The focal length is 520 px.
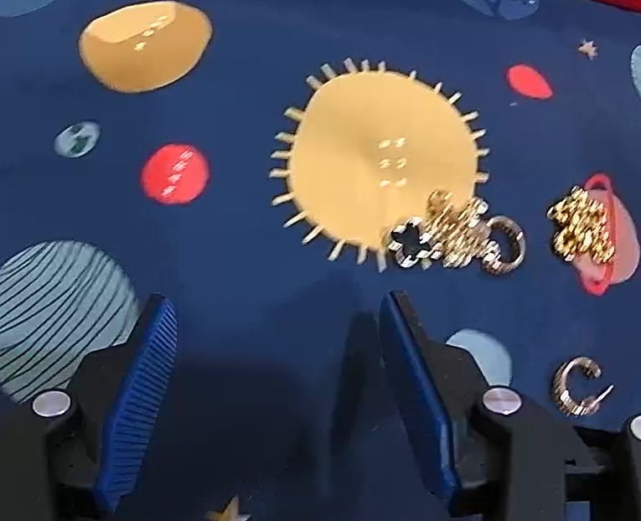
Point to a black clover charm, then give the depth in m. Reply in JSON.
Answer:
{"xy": [410, 242], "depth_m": 0.152}

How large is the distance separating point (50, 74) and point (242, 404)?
128 mm

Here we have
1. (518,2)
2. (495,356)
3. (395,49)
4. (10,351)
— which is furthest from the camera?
(518,2)

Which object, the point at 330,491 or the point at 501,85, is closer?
the point at 330,491

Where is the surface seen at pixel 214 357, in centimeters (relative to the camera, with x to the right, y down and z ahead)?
(-2.7, 2.6, 13.2)

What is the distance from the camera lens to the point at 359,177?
0.514 ft

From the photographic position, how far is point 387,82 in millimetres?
161

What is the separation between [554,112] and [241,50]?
0.396 ft

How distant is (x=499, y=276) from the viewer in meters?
0.152

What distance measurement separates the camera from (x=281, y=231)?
0.147 metres

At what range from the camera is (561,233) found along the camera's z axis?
16.0 centimetres

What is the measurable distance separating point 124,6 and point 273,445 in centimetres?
16.3

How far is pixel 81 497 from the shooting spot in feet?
0.218

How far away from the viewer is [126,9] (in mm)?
168

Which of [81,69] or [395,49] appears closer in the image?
[81,69]

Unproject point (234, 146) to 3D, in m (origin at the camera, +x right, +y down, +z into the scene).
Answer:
(-0.027, -0.035, 0.154)

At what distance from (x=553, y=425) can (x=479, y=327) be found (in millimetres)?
70

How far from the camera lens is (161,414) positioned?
0.125 m
